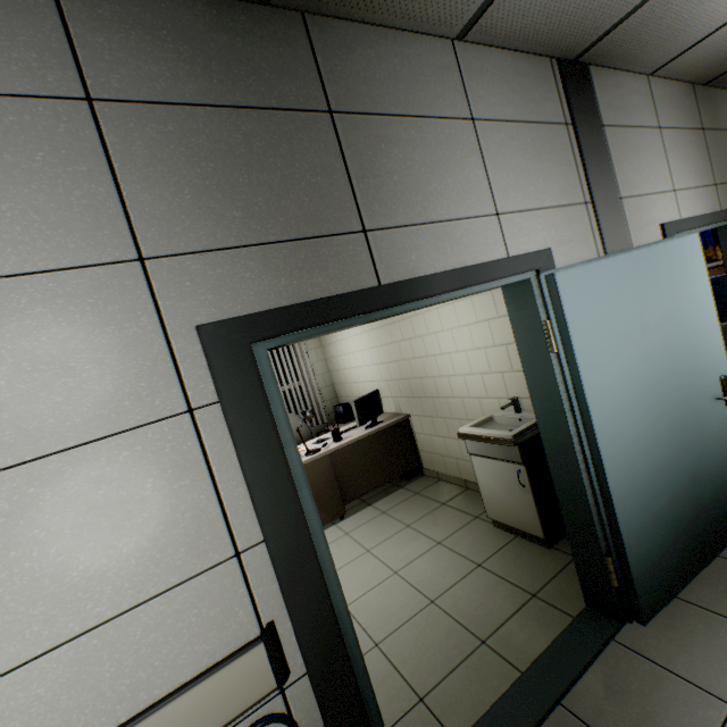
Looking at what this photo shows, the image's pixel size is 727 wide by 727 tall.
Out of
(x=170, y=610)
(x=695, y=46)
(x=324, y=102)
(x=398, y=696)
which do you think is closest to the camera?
(x=170, y=610)

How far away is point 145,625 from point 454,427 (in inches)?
138

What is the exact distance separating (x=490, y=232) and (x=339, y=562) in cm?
321

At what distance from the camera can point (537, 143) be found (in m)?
2.07

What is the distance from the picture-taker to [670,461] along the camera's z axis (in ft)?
7.20

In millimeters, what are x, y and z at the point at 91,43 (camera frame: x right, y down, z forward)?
(-822, -966, 1099)

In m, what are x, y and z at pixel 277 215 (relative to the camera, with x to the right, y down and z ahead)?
(-0.31, -0.54, 1.33)

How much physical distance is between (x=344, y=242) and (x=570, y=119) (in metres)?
1.87

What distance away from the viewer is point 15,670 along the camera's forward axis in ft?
3.01

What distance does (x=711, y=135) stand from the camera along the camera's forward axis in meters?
3.25

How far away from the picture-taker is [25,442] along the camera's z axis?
3.15ft

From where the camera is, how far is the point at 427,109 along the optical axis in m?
1.71

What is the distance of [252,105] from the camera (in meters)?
1.32

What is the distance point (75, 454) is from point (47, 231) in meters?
0.63

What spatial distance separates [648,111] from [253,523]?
12.4 feet

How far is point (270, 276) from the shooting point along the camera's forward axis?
4.26 feet

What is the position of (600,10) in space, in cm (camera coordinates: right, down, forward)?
(124, -184, 190)

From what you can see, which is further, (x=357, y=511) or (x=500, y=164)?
(x=357, y=511)

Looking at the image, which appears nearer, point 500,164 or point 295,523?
point 295,523

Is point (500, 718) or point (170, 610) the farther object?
point (500, 718)

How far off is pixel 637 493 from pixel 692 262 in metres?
1.57

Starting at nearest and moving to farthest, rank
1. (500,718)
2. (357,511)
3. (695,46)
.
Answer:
(500,718), (695,46), (357,511)

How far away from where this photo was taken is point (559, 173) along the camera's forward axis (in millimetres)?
2146
